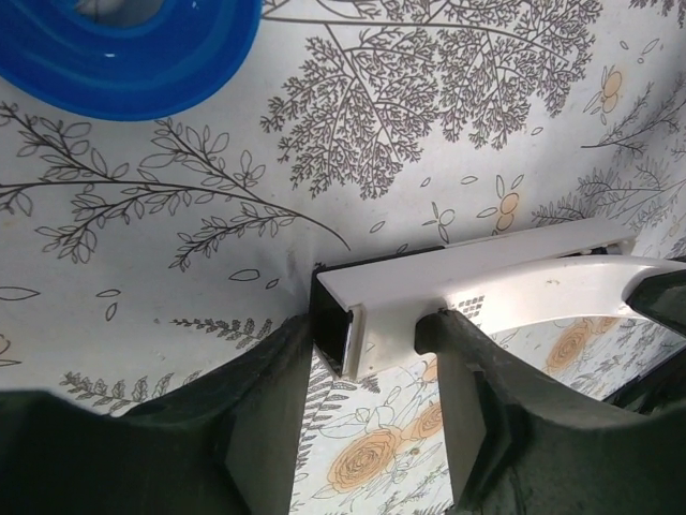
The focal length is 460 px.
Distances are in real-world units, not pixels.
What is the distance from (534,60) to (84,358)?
157mm

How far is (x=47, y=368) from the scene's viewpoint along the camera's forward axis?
118 millimetres

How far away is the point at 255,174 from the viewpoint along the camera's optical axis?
11.9cm

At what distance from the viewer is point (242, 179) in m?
0.118

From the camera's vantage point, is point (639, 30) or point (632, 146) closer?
point (639, 30)

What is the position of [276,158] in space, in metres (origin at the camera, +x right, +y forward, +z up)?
(-0.017, 0.119, 0.025)

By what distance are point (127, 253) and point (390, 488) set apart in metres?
0.199

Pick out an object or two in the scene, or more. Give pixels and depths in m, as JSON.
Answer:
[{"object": "remote", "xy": [483, 258], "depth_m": 0.160}, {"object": "blue blob", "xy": [108, 54], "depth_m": 0.082}]

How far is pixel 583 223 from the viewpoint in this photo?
19.9 centimetres

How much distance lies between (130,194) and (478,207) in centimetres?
11.4

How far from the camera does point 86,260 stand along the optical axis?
0.360ft

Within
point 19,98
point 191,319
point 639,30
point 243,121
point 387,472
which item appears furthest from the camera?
point 387,472

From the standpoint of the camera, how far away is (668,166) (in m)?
0.224

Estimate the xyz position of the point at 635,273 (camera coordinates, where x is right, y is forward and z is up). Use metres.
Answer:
(0.119, 0.177, -0.006)

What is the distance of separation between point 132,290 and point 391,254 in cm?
7.9

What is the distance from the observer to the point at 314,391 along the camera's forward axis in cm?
17.3

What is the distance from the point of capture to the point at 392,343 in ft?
0.466

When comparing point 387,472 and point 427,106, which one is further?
point 387,472
